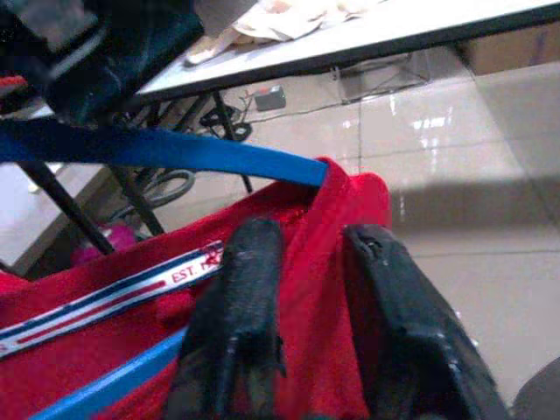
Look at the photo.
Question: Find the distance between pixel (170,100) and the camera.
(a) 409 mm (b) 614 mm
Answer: b

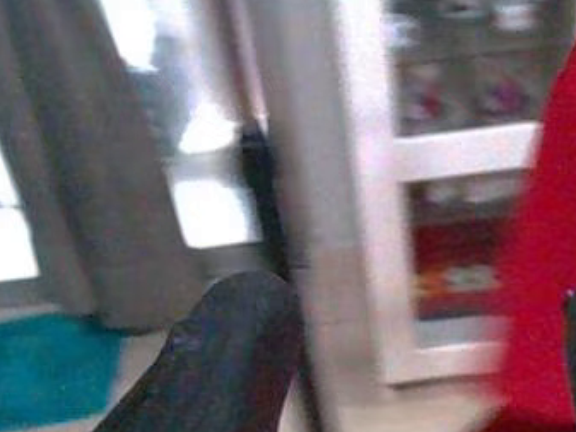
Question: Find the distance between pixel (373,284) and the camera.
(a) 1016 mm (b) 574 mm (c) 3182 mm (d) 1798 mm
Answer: a

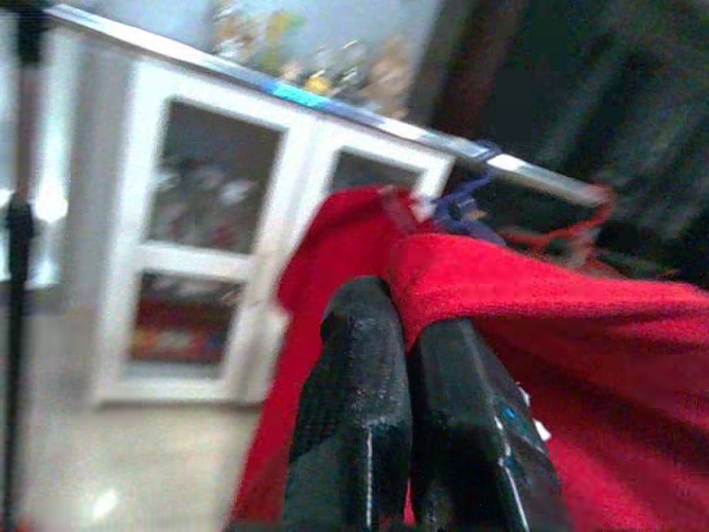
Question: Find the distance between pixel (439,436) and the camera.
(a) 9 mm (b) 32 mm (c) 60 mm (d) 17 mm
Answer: c

